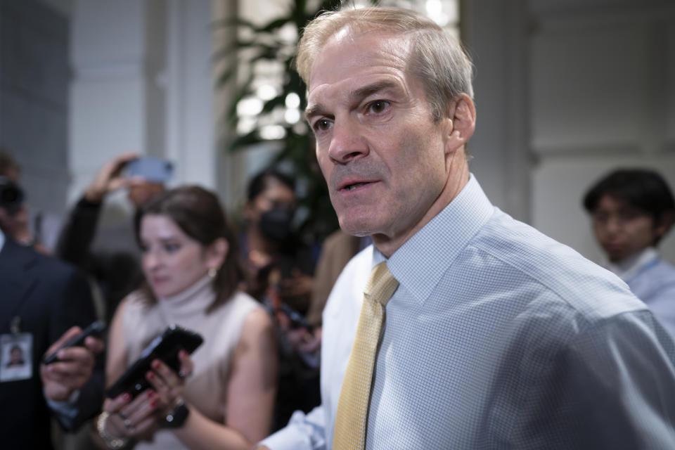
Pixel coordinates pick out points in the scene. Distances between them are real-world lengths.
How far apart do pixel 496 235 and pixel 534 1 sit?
268 cm

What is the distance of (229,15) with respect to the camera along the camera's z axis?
13.1 feet

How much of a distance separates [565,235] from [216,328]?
2074 mm

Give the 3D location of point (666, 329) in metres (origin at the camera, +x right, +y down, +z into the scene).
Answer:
(0.42, 0.13, 0.73)

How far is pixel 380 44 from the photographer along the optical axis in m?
0.92

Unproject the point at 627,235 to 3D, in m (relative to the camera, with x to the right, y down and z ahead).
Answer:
(1.05, 0.04, 2.05)

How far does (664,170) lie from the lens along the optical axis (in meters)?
2.90

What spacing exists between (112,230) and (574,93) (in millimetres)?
2483

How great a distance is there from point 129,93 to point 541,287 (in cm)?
346

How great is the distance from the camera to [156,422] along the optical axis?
1.42 metres

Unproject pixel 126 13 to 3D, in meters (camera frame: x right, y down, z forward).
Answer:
(-1.38, -1.38, 3.70)

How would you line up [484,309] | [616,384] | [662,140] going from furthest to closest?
[662,140]
[484,309]
[616,384]

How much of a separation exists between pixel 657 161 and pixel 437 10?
164 centimetres

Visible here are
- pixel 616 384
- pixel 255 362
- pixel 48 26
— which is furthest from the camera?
pixel 48 26

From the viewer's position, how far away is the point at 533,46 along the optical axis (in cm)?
311

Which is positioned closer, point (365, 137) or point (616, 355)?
point (616, 355)

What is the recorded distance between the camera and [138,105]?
365 centimetres

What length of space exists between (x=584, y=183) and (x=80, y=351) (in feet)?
8.55

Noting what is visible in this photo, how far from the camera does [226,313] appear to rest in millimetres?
1761

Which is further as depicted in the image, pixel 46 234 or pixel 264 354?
pixel 46 234

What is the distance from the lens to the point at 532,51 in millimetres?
3113

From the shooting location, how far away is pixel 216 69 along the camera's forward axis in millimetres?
3859
